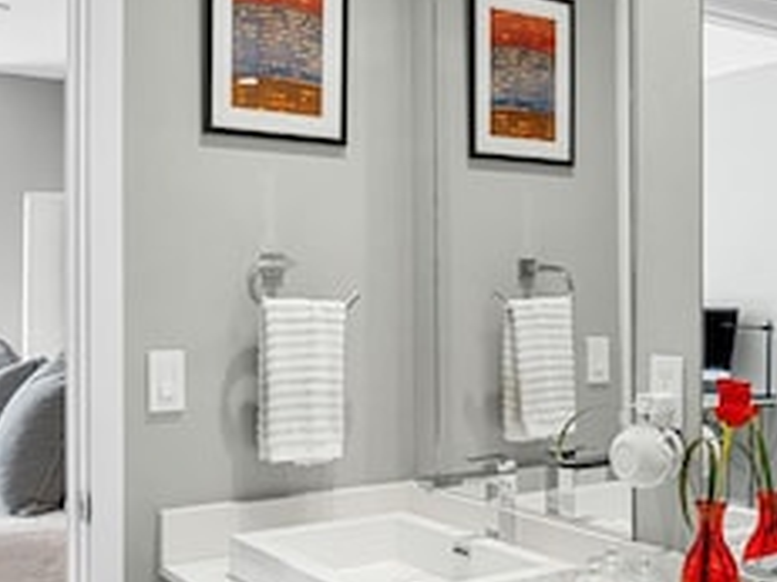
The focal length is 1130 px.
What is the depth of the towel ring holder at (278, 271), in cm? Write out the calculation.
Endpoints: (247, 283), (359, 292)
Real size ≈ 23.0 cm
Size in the image = √((359 - 247)² + (292 - 283)²) = 112 px
Distance from the camera = focal length · real size / size in the image = 1130 · 23.0 / 112 = 232.1 cm
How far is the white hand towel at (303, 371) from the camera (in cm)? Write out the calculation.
Endpoints: (304, 298), (301, 467)
Real size ≈ 33.8 cm
Size in the image = √((304 - 301)² + (467 - 298)²) = 169 px
Distance from the camera = focal length · real size / size in the image = 1130 · 33.8 / 169 = 226.0 cm
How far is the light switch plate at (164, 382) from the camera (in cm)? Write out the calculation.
Endpoints: (166, 348), (166, 416)
Real size ≈ 13.0 cm
Size in the image = 416 - 348 = 68 px
Distance from the camera = focal length · real size / size in the image = 1130 · 13.0 / 68 = 216.0 cm
